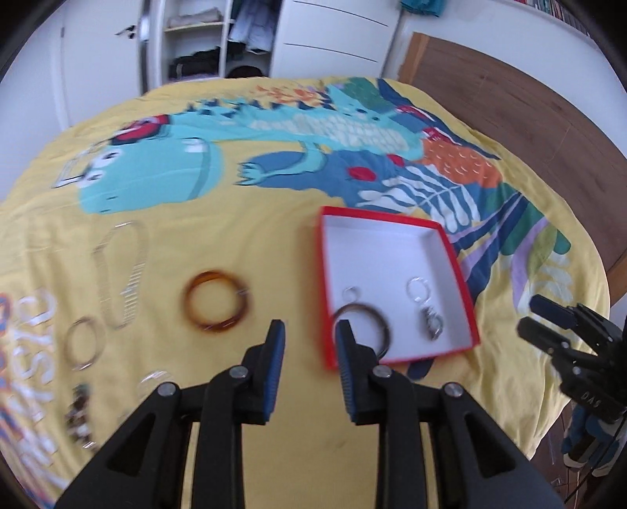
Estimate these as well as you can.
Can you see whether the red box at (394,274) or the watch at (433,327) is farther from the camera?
the red box
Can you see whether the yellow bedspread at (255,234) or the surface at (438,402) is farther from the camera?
the yellow bedspread at (255,234)
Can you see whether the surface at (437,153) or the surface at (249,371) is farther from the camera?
the surface at (437,153)
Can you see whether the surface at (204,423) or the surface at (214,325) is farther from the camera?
the surface at (214,325)
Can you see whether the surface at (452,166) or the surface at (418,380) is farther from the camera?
the surface at (452,166)
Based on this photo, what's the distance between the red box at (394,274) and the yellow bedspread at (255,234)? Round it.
20 cm
